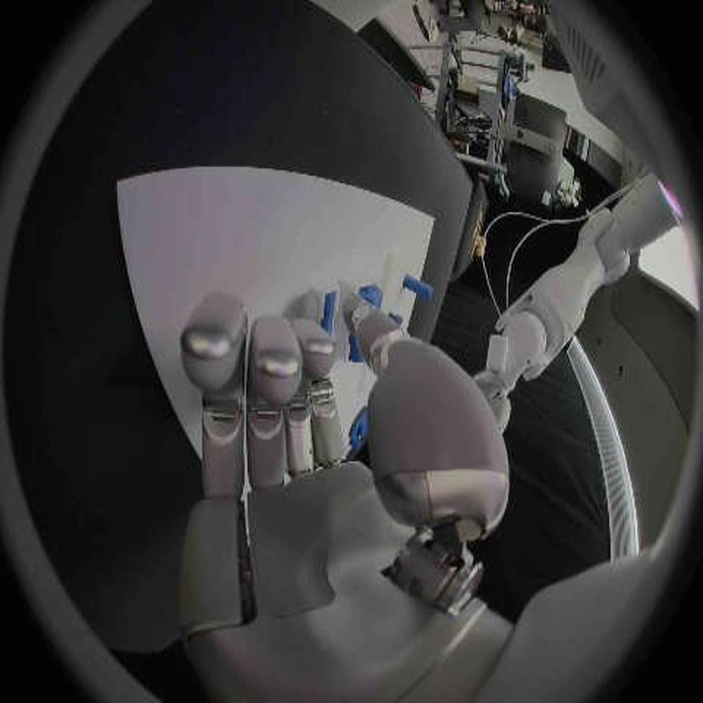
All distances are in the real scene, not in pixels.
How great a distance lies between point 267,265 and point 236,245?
0.02 metres

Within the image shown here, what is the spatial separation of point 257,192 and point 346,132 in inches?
3.18

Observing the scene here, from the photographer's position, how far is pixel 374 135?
0.428 feet

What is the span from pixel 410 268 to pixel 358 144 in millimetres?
191

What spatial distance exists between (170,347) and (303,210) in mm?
105

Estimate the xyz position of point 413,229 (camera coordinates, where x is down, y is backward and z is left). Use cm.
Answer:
(-13.6, -24.8, -9.5)

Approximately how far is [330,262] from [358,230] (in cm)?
3.8

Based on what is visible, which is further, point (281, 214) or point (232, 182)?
point (281, 214)

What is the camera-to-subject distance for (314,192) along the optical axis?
4.57 inches

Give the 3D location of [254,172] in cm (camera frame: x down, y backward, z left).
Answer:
(-7.6, -8.2, 4.9)

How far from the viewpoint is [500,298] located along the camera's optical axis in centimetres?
228.6

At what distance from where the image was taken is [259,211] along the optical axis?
3.73 inches

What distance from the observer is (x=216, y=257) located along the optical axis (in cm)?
8.6

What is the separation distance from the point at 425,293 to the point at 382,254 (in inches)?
3.31

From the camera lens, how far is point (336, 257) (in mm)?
156

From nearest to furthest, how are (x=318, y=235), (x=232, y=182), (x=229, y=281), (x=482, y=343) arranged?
(x=232, y=182)
(x=229, y=281)
(x=318, y=235)
(x=482, y=343)

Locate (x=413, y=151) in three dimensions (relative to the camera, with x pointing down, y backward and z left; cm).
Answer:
(-18.9, -18.1, -8.0)

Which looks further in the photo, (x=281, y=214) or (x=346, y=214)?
(x=346, y=214)

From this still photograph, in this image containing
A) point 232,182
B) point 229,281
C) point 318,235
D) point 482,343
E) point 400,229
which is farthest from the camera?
point 482,343

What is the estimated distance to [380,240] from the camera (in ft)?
0.64

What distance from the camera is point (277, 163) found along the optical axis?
0.09m

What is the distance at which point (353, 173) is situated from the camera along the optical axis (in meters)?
0.13

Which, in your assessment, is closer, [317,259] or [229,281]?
[229,281]
